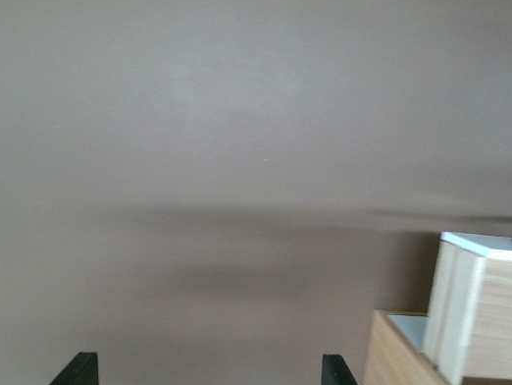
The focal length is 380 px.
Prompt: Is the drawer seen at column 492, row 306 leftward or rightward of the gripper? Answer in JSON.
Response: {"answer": "right"}

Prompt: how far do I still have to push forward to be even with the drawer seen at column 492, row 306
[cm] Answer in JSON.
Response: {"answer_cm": 20.0}

